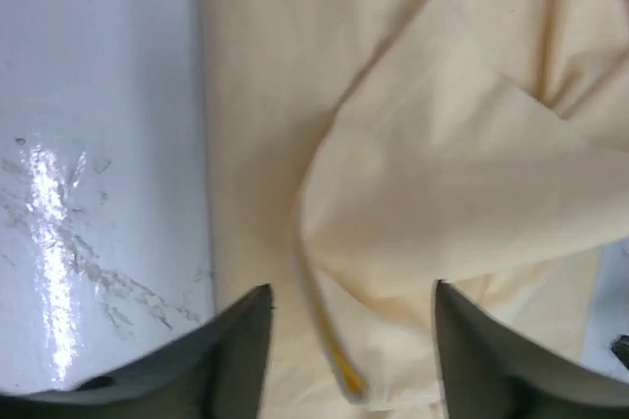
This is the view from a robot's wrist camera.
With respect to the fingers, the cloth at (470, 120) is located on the right.
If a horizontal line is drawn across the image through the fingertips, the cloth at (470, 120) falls above it.
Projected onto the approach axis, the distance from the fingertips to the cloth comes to 10 cm.
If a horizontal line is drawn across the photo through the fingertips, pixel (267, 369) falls below it.
